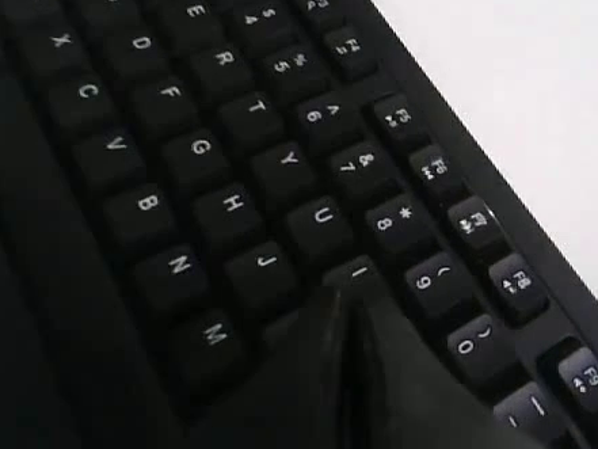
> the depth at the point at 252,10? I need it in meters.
0.200
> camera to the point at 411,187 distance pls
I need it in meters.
0.183
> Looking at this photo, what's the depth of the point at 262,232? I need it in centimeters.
17.1
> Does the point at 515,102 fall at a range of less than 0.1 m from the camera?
No.
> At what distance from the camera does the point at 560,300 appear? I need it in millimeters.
173
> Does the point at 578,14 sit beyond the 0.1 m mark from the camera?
Yes.
